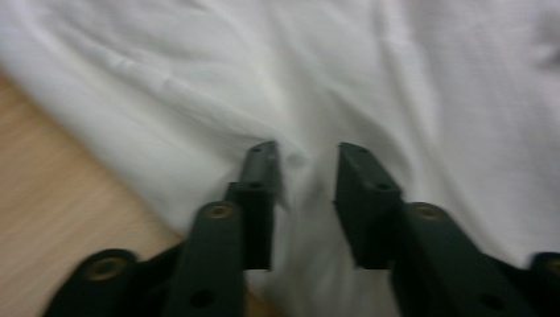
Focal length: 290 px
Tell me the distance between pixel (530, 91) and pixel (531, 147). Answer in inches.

roughly 1.2 inches

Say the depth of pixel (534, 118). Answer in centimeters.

Roughly 14.1 centimeters from the viewpoint.

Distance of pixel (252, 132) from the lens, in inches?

4.9 inches.

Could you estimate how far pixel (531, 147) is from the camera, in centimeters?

Looks like 13.7 centimeters.

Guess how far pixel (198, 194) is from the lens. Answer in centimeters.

It's about 12.0 centimeters away.

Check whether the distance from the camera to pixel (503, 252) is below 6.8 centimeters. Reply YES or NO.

NO.

